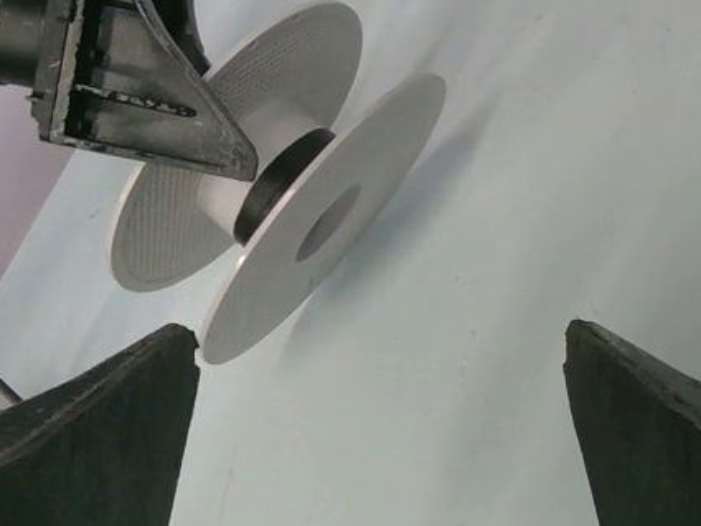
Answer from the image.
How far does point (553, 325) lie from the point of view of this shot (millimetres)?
388 mm
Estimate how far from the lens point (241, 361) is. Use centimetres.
51.4 cm
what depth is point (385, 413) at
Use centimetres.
42.8 cm
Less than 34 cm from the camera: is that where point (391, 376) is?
nope
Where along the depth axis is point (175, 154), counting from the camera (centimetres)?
30.8 cm
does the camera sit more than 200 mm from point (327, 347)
yep
